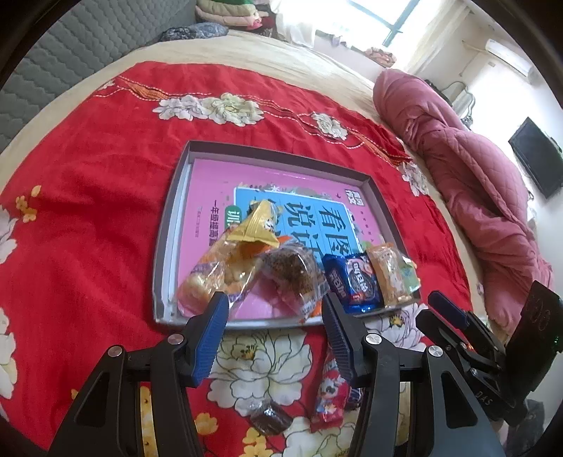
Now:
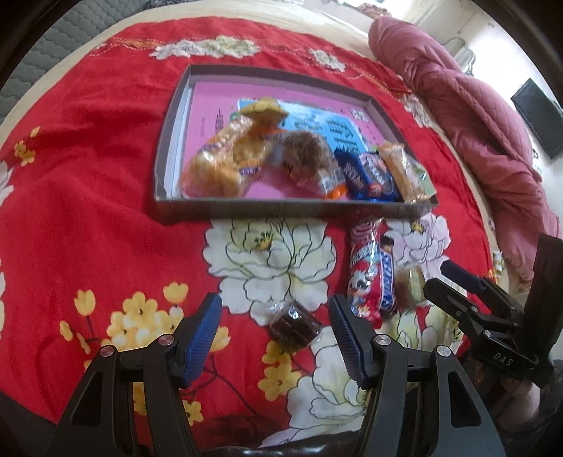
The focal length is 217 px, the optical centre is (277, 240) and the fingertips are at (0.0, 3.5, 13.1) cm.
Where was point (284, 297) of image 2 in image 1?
[263, 395]
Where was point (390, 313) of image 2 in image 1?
[357, 404]
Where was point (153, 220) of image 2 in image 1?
[153, 330]
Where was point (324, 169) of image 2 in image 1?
[308, 293]
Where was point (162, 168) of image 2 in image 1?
[159, 280]
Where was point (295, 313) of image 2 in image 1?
[270, 412]
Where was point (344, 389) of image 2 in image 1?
out of view
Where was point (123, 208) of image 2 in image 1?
[124, 314]
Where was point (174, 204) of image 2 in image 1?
[171, 326]
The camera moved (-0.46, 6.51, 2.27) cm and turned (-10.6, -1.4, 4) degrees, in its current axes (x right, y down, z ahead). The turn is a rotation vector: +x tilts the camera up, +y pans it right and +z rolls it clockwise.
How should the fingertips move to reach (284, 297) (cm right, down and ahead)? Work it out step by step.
Same point in image 1: (263, 395)
Lens distortion: too large to triangulate
Depth by eye ≈ 15.6 cm
Right of the camera = (x - centre x) × depth / focal length = (284 - 277) × 15.6 / 217 = 0.5 cm
Down from the camera = (y - centre y) × depth / focal length = (297 - 240) × 15.6 / 217 = 4.1 cm
Offset = (right, down, depth) - fingertips = (0.5, 4.1, 15.6) - (0.0, 3.5, 13.1) = (0.5, 0.6, 2.5) cm
If I closed now, would that point be between the fingertips? no
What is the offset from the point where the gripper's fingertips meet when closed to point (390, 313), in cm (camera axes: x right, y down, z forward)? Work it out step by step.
Same point in image 1: (357, 404)
Lens distortion: too large to triangulate
Depth by eye ≈ 16.8 cm
Right of the camera ≈ 10.2 cm
Down from the camera ≈ 6.5 cm
Offset = (right, down, depth) - fingertips = (10.2, 6.5, 16.8) - (0.0, 3.5, 13.1) = (10.2, 3.0, 3.7) cm
If I closed now, would that point be between the fingertips? no
